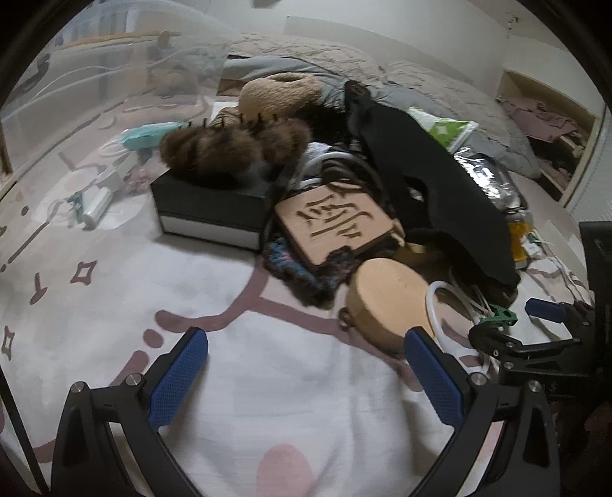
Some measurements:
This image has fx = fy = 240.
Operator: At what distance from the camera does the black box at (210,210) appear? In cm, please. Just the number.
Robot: 15.0
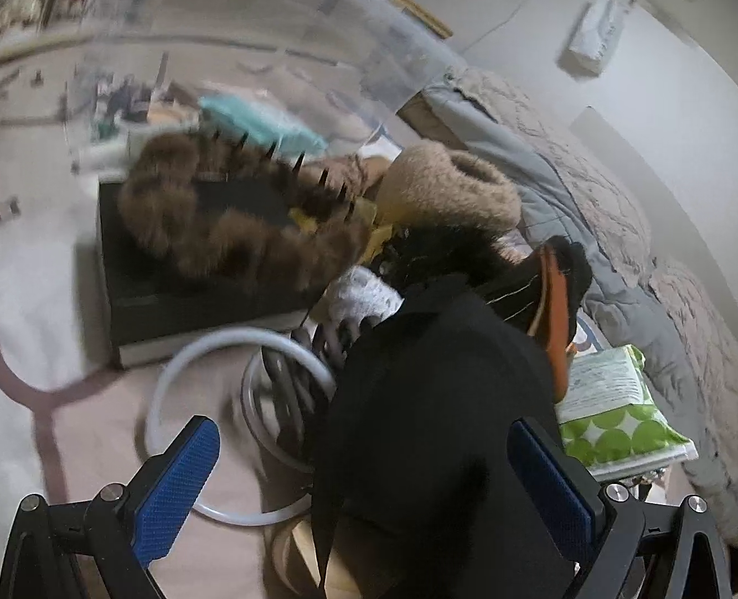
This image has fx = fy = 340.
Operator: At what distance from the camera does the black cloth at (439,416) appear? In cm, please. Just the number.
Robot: 11.2
